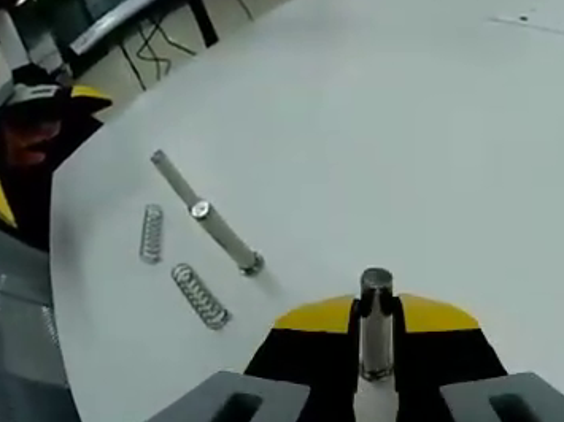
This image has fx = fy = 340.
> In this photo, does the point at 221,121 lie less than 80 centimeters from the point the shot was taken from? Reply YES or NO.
YES
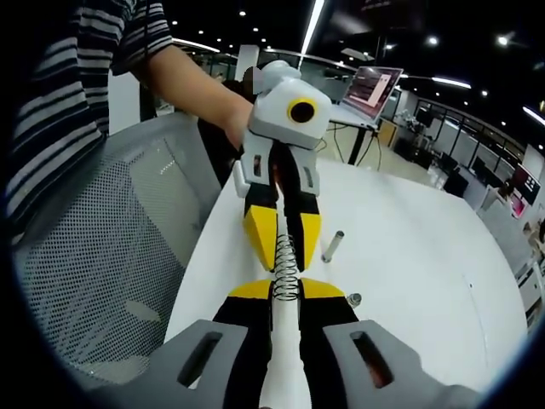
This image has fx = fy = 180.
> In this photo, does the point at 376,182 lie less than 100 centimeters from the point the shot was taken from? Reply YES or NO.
YES
